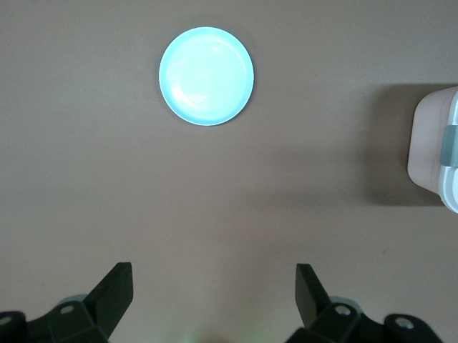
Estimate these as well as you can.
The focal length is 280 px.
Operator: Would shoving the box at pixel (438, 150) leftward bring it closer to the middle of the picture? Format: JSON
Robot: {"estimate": "yes"}
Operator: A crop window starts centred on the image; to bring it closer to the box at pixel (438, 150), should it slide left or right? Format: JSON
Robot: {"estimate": "right"}
